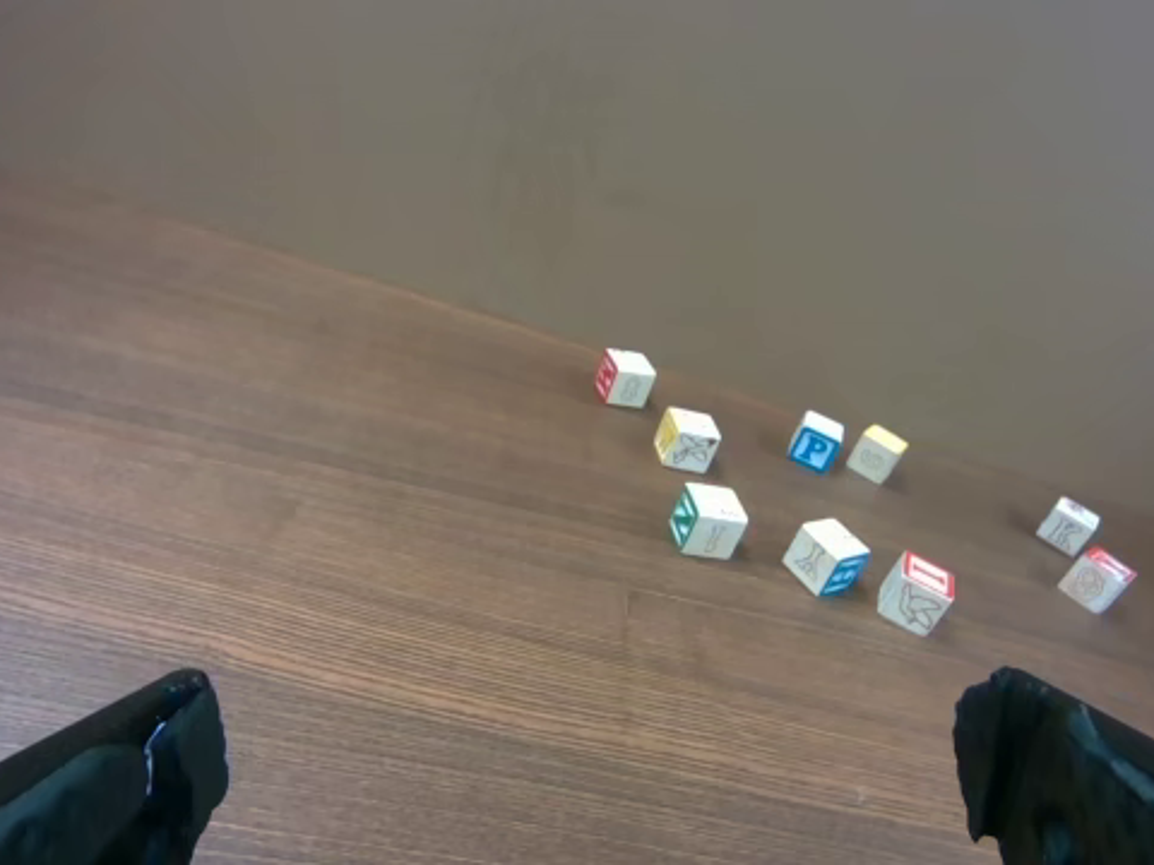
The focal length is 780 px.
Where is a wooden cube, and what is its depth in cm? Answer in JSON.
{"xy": [708, 520], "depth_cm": 42.0}
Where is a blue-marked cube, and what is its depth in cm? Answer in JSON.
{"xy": [825, 556], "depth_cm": 43.1}
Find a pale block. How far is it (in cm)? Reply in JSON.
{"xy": [686, 440], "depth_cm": 49.8}
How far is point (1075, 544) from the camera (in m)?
0.59
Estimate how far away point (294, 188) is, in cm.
57.0
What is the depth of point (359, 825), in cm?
24.8
